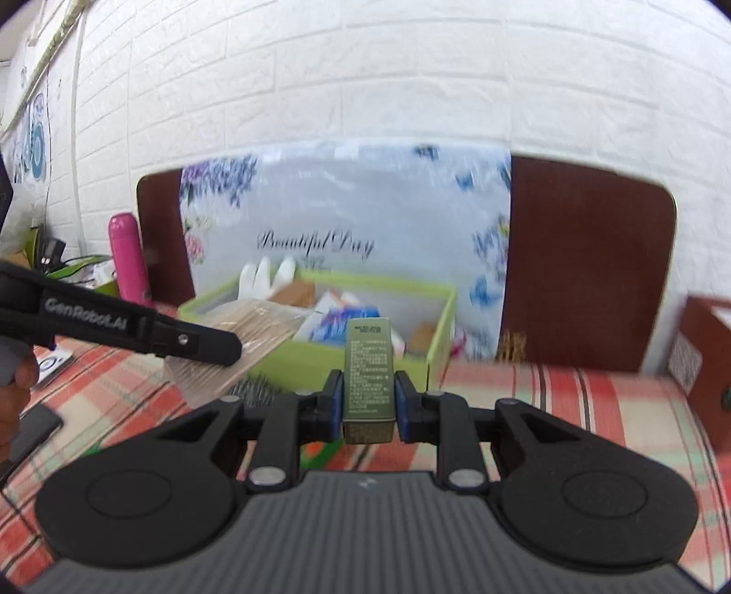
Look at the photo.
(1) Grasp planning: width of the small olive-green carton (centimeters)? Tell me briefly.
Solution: Approximately 1.8 cm.
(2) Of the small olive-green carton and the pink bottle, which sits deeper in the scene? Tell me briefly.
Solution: That would be the pink bottle.
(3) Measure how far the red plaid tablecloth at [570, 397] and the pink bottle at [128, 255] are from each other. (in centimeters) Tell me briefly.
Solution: Straight line: 71.1 cm.
